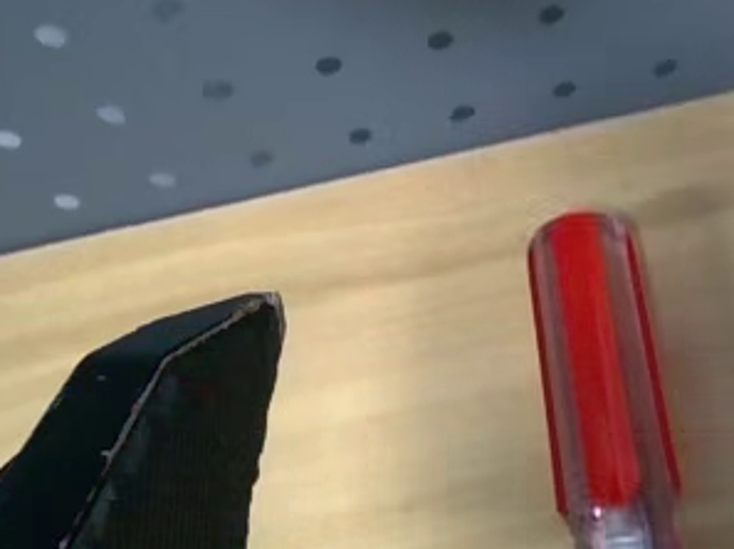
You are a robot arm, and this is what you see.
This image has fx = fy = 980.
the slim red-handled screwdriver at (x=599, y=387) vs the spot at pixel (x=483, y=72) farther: the spot at pixel (x=483, y=72)
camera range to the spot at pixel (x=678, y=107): 232 millimetres
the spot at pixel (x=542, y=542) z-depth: 190 millimetres
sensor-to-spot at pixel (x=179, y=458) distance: 79 millimetres
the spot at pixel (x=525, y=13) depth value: 208 millimetres
